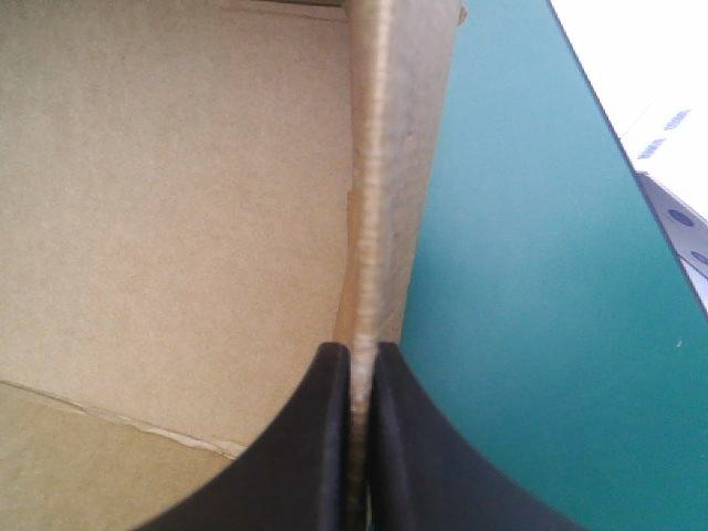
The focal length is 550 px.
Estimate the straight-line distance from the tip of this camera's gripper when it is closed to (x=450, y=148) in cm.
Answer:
16.1

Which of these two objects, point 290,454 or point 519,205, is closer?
point 290,454

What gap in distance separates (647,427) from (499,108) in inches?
6.57

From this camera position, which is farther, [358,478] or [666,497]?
[666,497]

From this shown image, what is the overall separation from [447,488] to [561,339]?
0.698 ft

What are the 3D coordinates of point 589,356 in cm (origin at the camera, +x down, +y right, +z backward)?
(5.6, 11.2, -26.2)

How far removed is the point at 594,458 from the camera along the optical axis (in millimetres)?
265

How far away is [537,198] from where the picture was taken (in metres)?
0.26

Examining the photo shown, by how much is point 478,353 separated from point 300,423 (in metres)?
0.19

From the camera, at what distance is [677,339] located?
0.847ft

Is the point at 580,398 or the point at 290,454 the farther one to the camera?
the point at 580,398

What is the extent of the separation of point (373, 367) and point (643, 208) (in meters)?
0.20

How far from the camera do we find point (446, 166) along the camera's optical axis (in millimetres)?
258

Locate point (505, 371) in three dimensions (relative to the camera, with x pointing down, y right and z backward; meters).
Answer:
(0.063, 0.073, -0.264)

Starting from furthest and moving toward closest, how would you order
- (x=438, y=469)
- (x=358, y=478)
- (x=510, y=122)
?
(x=510, y=122) > (x=358, y=478) > (x=438, y=469)

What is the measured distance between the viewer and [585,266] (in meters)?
0.26

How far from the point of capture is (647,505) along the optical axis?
26.6 cm

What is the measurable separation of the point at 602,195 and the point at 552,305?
56mm

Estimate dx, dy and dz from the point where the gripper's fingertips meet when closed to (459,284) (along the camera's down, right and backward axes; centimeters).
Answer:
(-1.1, 5.0, -14.0)

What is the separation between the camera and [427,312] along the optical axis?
264mm

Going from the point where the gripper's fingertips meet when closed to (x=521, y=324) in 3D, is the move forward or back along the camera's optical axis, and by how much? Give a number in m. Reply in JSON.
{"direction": "forward", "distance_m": 0.140}

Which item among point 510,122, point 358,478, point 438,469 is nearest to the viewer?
point 438,469

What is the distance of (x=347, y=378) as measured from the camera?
0.334 feet

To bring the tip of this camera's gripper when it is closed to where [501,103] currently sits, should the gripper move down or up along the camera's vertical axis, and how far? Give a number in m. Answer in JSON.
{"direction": "up", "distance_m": 0.095}

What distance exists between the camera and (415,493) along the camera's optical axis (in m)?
0.07

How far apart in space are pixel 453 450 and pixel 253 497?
2.9cm

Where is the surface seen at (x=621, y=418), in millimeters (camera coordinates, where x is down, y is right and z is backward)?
(85, 128, -263)
